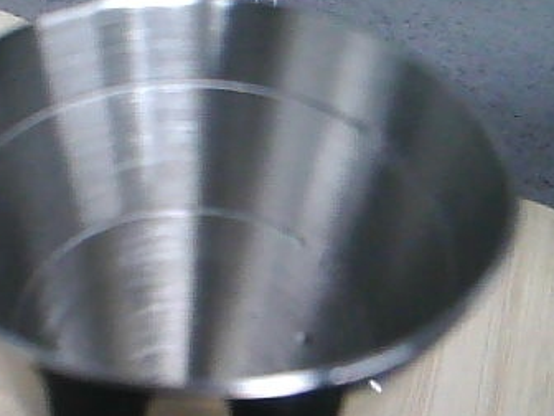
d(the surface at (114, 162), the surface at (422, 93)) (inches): 1.7
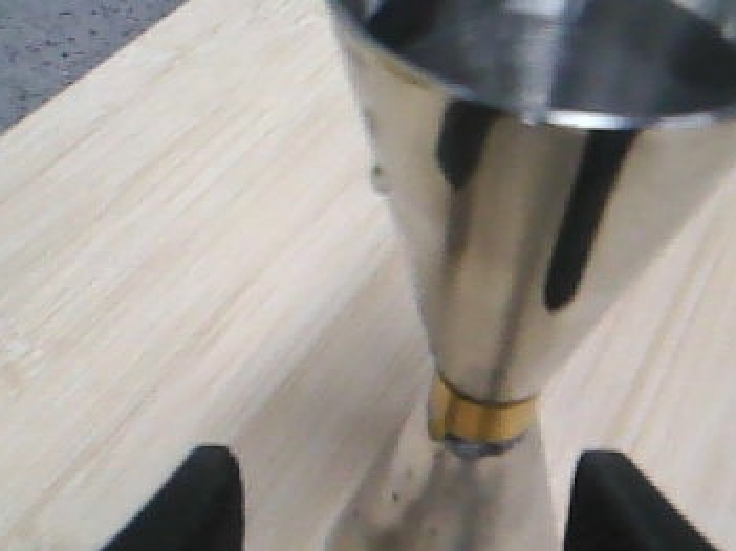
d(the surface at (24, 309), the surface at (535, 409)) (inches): 4.8
